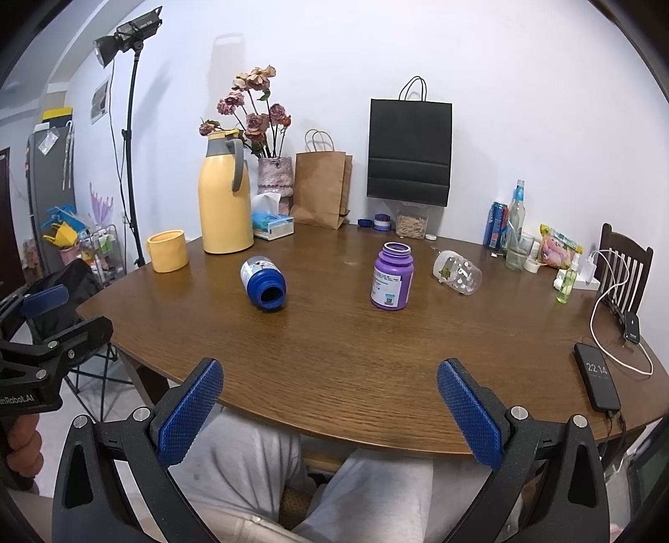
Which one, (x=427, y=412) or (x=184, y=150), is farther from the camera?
(x=184, y=150)

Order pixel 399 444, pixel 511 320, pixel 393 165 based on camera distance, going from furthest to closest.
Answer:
pixel 393 165, pixel 511 320, pixel 399 444

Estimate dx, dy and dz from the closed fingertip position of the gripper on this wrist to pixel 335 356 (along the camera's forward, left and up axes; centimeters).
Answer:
(18.0, -0.4, -5.4)

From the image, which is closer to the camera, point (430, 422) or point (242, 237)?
point (430, 422)

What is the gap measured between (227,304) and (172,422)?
0.363m

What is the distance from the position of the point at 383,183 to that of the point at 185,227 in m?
1.015

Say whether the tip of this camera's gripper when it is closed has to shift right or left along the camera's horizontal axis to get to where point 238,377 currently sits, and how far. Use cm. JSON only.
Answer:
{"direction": "left", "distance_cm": 10.7}

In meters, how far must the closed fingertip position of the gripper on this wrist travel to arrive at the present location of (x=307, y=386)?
0.157

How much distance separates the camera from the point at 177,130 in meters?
0.935

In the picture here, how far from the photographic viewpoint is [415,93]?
2.146 feet

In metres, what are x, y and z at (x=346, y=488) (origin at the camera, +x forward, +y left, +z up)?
(0.263, -0.020, -0.274)

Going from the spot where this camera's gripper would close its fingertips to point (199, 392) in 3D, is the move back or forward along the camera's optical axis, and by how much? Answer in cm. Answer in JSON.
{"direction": "back", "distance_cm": 4.8}

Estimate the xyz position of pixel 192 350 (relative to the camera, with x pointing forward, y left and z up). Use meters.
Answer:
(0.297, 0.184, -0.089)

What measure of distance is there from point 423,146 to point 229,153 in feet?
1.726

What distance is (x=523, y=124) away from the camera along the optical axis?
1.857ft

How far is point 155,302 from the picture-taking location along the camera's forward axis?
0.393 m

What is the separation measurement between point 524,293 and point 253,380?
0.580m

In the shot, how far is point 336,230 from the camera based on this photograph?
32.10 inches

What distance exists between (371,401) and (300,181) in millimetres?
806

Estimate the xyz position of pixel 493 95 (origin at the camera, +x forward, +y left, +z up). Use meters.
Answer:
(0.559, -0.547, 0.635)

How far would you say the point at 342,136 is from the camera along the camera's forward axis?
79.5cm

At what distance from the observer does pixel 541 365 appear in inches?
10.74

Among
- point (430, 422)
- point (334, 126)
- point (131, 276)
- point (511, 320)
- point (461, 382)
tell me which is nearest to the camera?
point (461, 382)

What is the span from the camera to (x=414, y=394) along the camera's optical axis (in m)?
0.253

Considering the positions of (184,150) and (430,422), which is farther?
(184,150)

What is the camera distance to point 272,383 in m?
0.264

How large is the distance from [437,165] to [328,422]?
27.52 inches
